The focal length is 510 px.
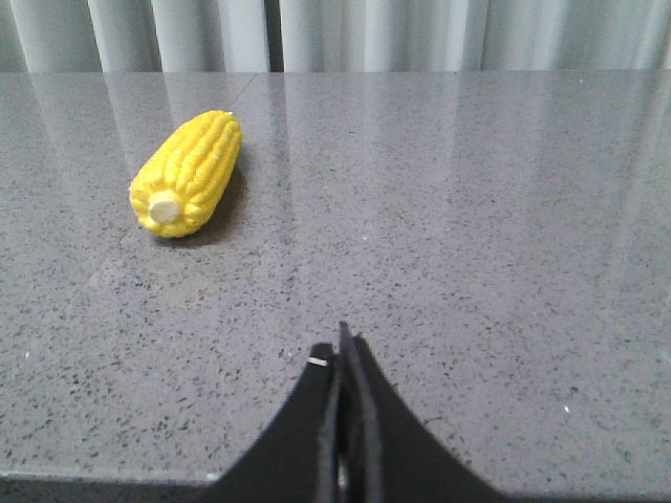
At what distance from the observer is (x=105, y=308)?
256mm

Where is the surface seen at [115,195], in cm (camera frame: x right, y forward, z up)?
(-15.5, 37.2, 3.2)

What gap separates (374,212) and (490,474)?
19.6 cm

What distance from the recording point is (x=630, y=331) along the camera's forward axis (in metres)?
0.235

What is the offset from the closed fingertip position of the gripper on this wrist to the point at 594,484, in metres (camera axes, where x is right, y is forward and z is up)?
(0.083, 0.053, -0.048)

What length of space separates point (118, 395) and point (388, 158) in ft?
0.948

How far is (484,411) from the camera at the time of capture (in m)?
0.196

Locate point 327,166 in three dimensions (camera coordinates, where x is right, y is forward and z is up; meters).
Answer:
(-0.004, 0.417, 0.059)

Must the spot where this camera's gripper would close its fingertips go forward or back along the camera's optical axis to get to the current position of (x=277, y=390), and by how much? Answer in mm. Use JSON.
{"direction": "forward", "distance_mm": 91}

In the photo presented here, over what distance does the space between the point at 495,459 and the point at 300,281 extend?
13.1 centimetres

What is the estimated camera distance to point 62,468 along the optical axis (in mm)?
178

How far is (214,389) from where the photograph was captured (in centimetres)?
20.8

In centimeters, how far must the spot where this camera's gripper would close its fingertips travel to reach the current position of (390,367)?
10.5

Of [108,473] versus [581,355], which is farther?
[581,355]

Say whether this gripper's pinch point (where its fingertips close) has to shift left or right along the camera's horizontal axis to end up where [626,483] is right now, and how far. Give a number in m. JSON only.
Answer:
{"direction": "right", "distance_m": 0.093}

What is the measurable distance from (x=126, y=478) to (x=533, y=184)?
319 mm

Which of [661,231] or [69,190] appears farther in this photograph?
[69,190]

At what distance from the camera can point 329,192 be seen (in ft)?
1.221

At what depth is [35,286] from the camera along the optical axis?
27.3 centimetres

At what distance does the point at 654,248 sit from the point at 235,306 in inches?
9.33

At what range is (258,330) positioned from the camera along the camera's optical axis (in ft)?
0.784

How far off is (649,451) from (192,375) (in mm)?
172

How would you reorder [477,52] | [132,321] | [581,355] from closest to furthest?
[581,355], [132,321], [477,52]

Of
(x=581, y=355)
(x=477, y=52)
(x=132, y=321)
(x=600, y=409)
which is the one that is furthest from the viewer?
(x=477, y=52)

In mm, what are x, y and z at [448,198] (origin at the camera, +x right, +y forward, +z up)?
(81, 360, 28)

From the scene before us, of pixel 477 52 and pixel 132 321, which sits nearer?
pixel 132 321

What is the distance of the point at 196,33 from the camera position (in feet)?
2.410
